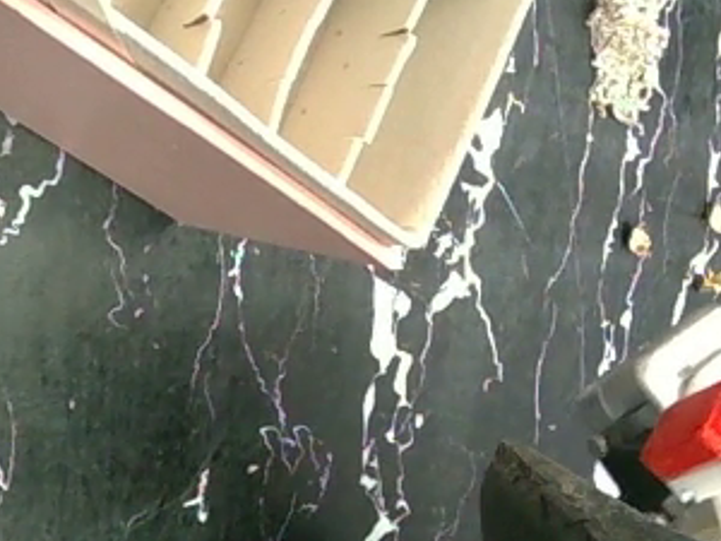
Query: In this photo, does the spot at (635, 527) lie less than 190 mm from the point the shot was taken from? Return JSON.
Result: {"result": true}
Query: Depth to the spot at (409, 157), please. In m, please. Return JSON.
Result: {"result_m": 0.216}
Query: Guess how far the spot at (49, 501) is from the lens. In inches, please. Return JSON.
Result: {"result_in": 10.1}
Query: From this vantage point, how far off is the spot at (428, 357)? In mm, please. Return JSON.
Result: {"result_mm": 354}
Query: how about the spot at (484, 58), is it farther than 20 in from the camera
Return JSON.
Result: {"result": false}
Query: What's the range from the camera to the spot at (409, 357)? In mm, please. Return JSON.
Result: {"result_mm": 348}
